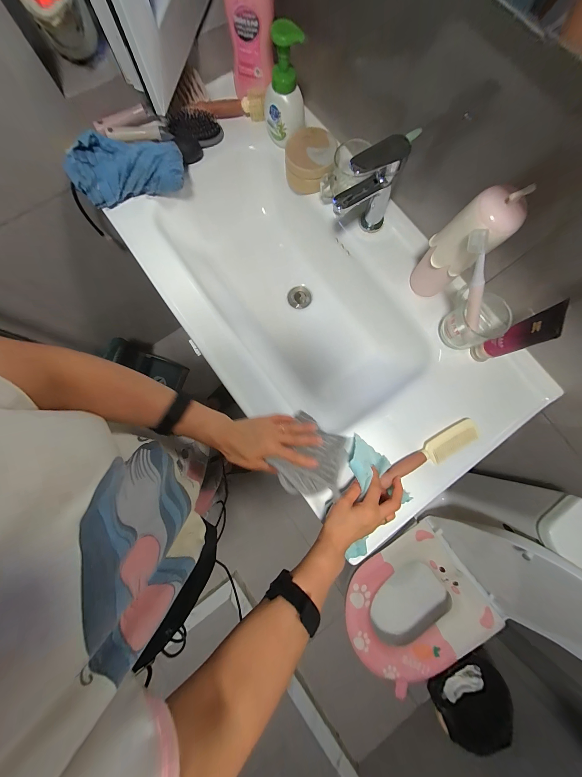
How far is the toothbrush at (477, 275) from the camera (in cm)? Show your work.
Edge pixels: (478, 229), (472, 330)
Physical span across the view ~ 15.3 cm
Apparent span = sqrt((478 - 472)**2 + (330 - 229)**2) = 101 px
Focal length ~ 260 px
Distance from the camera = focal length * physical span / apparent span = 260 * 15.3 / 101 = 39.4 cm
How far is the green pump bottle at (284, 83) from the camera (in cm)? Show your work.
Edge pixels: (285, 18), (283, 148)
Physical span across the view ~ 24.6 cm
Apparent span = sqrt((285 - 283)**2 + (148 - 18)**2) = 130 px
Distance from the camera = focal length * physical span / apparent span = 260 * 24.6 / 130 = 49.2 cm
